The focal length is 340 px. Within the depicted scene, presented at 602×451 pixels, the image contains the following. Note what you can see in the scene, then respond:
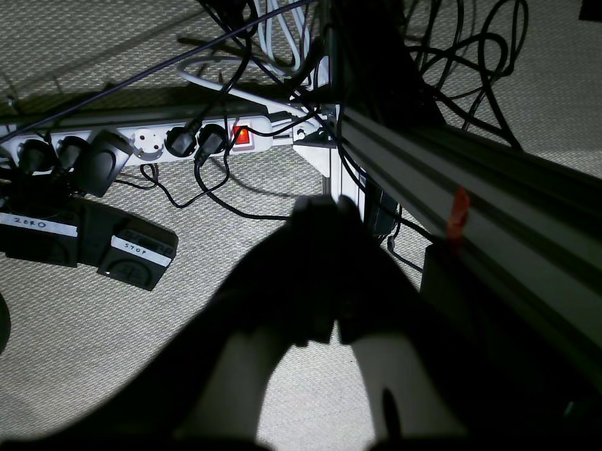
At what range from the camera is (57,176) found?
0.643 metres

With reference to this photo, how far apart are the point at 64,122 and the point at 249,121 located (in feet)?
1.029

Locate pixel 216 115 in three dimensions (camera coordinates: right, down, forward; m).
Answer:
(-0.145, -0.190, 0.601)

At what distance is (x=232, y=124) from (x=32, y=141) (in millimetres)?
337

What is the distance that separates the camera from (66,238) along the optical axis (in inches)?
28.21

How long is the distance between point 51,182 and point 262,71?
44.1cm

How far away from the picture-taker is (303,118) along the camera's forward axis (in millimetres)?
610

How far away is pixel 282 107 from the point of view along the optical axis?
1.999 feet

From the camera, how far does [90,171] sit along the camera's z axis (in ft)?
1.967

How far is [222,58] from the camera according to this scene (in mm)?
617

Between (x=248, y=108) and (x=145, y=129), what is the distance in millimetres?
175

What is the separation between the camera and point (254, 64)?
0.625 metres

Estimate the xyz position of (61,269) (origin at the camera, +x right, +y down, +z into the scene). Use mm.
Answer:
(-525, 97, 774)

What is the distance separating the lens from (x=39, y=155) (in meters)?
0.608

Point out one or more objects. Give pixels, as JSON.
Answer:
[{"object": "power strip", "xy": [132, 141]}]
